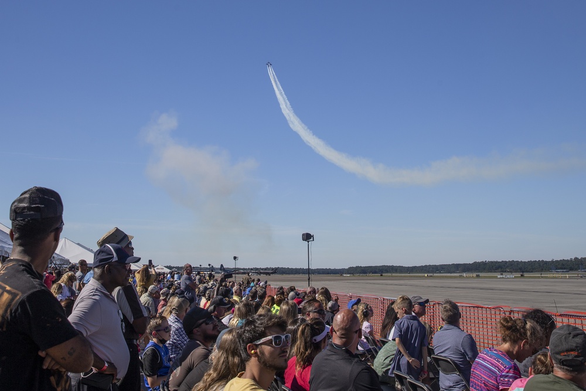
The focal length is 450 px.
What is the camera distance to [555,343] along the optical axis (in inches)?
118

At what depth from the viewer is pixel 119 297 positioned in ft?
11.9

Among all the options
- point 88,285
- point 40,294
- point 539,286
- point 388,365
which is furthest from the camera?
point 539,286

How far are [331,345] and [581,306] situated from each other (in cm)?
2315

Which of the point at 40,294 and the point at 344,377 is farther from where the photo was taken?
the point at 344,377

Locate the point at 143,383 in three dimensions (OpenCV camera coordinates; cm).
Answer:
(-207, 260, 625)

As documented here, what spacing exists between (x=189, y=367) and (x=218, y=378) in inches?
43.0

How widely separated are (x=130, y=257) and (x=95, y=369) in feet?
3.21

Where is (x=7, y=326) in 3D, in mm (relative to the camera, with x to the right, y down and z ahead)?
(-1100, 507, 1740)

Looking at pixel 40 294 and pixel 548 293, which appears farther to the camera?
pixel 548 293

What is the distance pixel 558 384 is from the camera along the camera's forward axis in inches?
114

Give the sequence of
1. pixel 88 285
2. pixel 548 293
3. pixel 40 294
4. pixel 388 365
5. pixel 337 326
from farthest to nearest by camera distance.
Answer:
pixel 548 293
pixel 388 365
pixel 337 326
pixel 88 285
pixel 40 294

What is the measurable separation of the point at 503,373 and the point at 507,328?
0.50 meters

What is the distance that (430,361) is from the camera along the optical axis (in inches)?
302

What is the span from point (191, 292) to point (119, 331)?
7.90 m

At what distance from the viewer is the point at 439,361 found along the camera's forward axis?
5539 millimetres

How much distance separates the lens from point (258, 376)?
8.80ft

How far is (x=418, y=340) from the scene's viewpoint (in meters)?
6.14

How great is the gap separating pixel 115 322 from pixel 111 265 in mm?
514

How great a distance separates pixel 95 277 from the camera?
3.32 m

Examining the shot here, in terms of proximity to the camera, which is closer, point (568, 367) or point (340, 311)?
point (568, 367)

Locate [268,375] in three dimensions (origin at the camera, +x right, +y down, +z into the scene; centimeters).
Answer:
(-15, 108, 271)

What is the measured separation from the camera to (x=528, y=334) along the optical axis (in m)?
4.19
